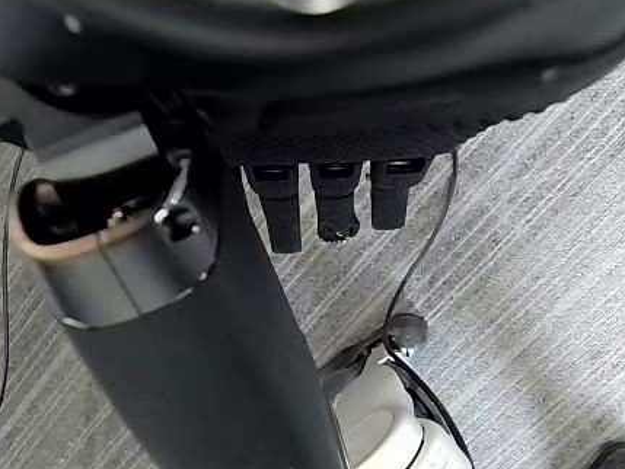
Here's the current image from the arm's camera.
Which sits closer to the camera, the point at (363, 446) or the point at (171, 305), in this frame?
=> The point at (171, 305).
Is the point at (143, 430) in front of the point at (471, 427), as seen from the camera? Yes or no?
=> Yes.
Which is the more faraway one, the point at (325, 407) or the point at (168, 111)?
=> The point at (325, 407).
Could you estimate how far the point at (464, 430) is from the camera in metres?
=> 0.605 m.
